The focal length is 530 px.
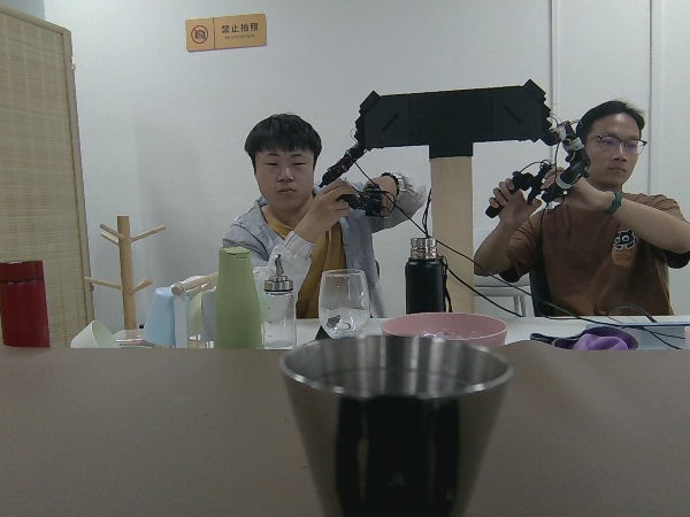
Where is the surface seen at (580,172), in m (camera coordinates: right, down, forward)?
(0.568, -0.207, 1.296)

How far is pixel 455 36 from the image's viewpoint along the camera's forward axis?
2.497 meters

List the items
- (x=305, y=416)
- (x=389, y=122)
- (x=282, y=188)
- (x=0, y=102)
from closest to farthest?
(x=305, y=416) < (x=389, y=122) < (x=282, y=188) < (x=0, y=102)

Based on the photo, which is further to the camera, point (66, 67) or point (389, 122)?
point (66, 67)

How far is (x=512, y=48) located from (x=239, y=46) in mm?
1296

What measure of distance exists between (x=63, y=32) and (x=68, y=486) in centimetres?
191.4

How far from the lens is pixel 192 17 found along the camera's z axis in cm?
263.6

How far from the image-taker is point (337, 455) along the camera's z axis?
21.5 centimetres

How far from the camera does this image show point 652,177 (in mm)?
2428

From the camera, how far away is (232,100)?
104.19 inches

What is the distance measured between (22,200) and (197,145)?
1108mm

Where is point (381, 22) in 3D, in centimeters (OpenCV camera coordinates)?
(17.1, -111.7, 253.1)

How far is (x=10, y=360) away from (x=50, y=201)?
1.258 metres

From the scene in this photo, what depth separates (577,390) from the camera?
0.520 m

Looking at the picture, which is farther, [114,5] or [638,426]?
[114,5]

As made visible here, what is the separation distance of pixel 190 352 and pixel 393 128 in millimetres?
769

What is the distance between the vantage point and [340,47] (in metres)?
2.563

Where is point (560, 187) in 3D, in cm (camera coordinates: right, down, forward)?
(52.5, -17.2, 130.8)

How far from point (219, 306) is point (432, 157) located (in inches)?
27.28

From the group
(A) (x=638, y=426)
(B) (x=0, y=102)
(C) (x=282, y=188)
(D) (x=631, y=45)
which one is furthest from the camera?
(D) (x=631, y=45)

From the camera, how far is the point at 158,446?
0.428 meters

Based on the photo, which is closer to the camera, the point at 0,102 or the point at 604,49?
the point at 0,102

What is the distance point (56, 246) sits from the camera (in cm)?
182.0
